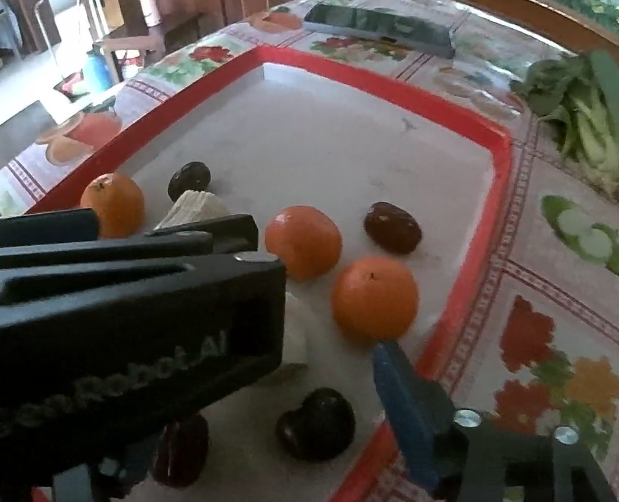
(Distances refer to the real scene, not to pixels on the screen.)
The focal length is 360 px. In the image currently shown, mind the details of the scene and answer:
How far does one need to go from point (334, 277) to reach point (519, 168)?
164 millimetres

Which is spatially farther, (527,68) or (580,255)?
(527,68)

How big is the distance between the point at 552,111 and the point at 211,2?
135.7 centimetres

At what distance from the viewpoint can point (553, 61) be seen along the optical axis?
293 millimetres

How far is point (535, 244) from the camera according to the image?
0.605 feet

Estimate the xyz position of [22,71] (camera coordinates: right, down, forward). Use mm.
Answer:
(-2392, -1554, 2083)

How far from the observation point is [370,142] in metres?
0.23

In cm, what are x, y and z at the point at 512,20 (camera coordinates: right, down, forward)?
(64.1, -69.3, 81.6)

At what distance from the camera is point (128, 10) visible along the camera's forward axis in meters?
1.44

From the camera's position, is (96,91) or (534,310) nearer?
(534,310)

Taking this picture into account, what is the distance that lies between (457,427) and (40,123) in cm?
105.6

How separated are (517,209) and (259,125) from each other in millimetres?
176

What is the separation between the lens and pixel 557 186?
21.3 cm

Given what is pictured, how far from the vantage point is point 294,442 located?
4.42 inches

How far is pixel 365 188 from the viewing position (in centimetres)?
20.2

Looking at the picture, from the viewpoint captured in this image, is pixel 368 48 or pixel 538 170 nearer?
pixel 538 170

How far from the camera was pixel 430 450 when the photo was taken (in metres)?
0.07

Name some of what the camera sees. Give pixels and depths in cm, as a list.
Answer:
- pale chunk (298, 336): 13.9 cm
- dark fruit (316, 424): 11.3 cm
